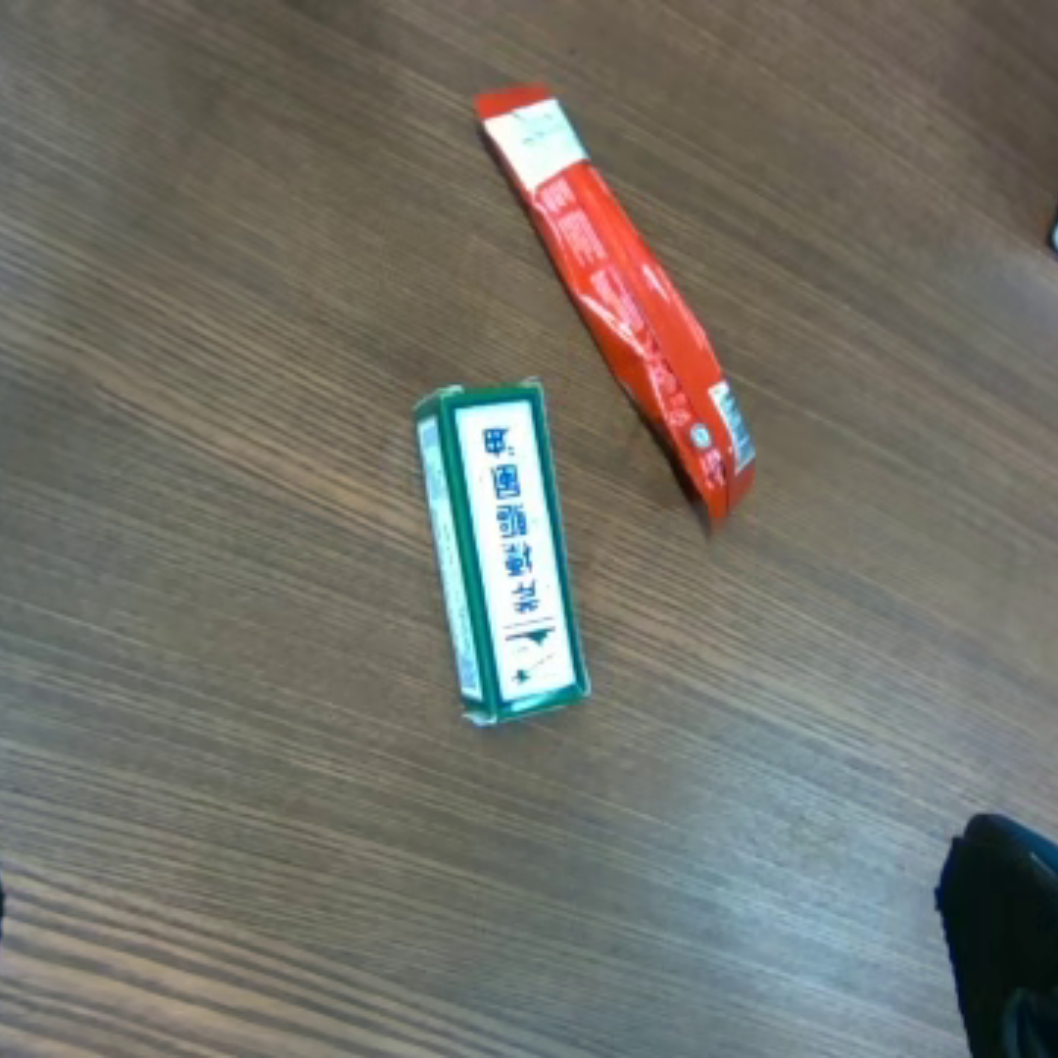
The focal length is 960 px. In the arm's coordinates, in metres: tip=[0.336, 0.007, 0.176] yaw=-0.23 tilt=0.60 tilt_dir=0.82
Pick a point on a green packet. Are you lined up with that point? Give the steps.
Green packet: pixel (483, 436)
Spot straight below the gripper: (257, 682)
Error right in the image ≈ 0.057 m
Error up in the image ≈ 0.071 m
Image right, in the arm's axes = (cos(yaw), sin(yaw)) = (cos(-0.23), sin(-0.23)) = (0.974, -0.228)
Image up, in the arm's axes = (-sin(yaw), cos(yaw)) = (0.228, 0.974)
Move = error right × image right + error up × image up = 0.057 × (0.974, -0.228) + 0.071 × (0.228, 0.974) = (0.072, 0.056) m
Target = tip + move = (0.336, 0.007) + (0.072, 0.056) = (0.408, 0.063) m
Distance to move = √(0.072² + 0.056²) = 0.091 m
Lined up (within 0.02 m)? 0.091 ≥ 0.02, so no
